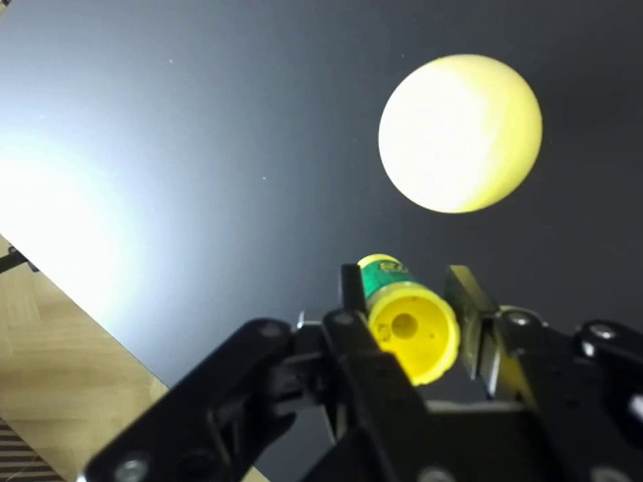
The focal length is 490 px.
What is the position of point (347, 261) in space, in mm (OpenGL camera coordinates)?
(22, -17, -415)

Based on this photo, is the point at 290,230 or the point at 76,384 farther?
the point at 76,384

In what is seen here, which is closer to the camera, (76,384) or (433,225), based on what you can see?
(433,225)

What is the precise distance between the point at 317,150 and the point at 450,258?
141mm

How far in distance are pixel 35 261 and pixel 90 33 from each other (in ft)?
0.649

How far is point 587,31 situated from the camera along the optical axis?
0.359 meters

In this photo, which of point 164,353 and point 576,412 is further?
point 164,353

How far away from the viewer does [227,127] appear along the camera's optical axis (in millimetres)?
389

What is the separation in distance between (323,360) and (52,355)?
4.645 feet

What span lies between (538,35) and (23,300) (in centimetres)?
132.9

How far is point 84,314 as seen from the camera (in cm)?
126.9

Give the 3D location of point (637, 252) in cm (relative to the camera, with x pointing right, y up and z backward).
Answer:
(25.6, -0.9, -40.0)

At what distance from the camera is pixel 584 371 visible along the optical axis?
0.326 ft

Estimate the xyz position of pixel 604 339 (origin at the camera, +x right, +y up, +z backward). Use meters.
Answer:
(0.067, -0.023, -0.117)

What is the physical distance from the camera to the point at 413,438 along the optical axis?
78 millimetres

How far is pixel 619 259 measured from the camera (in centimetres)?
40.2

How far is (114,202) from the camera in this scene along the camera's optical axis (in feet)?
1.345

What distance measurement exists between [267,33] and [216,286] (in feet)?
0.688

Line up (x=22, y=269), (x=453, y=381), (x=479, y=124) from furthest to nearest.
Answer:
(x=22, y=269)
(x=453, y=381)
(x=479, y=124)

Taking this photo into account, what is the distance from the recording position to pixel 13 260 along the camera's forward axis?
72.6 centimetres

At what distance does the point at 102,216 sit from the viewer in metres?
0.414

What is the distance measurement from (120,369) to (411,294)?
133.5 centimetres

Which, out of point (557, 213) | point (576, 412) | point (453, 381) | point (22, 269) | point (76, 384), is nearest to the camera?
point (576, 412)
